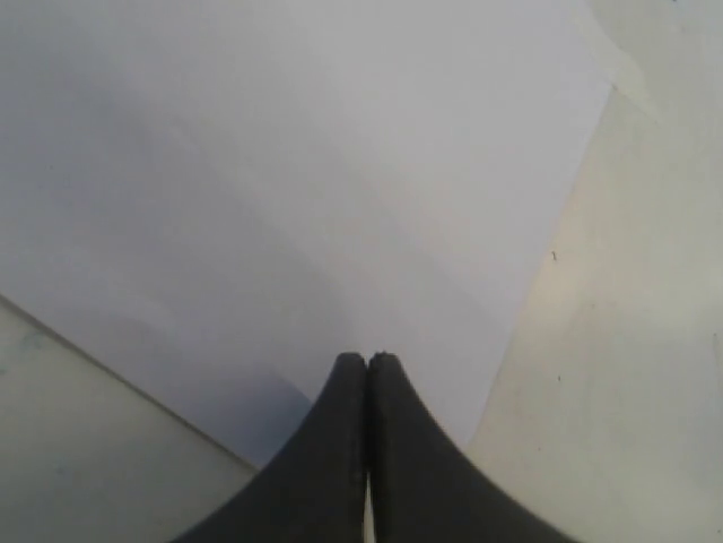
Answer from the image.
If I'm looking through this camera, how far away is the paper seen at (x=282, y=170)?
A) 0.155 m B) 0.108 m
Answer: A
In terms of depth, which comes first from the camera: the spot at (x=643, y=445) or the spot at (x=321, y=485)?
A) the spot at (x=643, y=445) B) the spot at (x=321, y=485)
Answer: B
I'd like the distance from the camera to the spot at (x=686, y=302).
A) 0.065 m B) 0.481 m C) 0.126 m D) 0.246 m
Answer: D
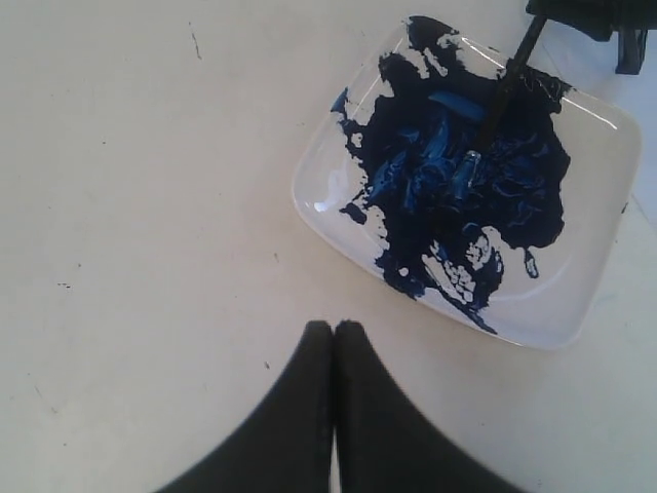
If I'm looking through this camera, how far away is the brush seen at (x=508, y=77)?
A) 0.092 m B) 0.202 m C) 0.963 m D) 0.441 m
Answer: D
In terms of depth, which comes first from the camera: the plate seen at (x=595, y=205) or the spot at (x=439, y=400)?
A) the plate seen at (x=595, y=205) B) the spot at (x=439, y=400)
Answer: B
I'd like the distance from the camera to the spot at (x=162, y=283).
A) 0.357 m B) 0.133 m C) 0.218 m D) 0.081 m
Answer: A
